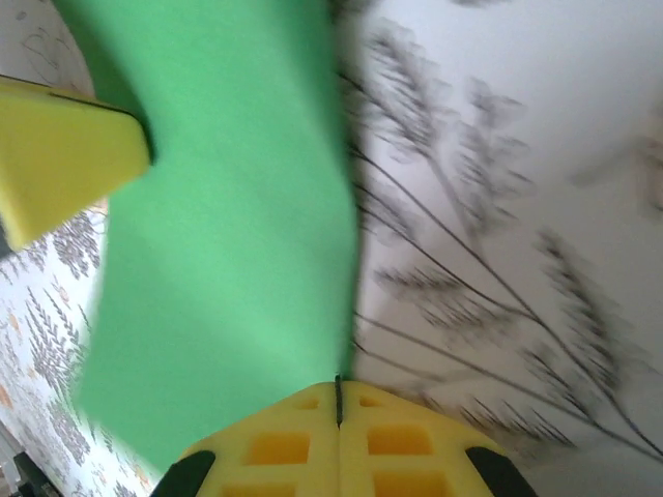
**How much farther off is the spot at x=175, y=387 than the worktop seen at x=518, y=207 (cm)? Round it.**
9cm

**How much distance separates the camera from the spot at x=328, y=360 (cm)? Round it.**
9cm

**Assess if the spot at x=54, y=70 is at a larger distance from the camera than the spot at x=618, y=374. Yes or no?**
Yes

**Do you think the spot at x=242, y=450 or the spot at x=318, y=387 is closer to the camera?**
The spot at x=242, y=450

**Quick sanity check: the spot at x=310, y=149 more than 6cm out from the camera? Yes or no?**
Yes

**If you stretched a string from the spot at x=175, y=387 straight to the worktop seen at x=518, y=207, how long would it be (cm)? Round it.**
13cm

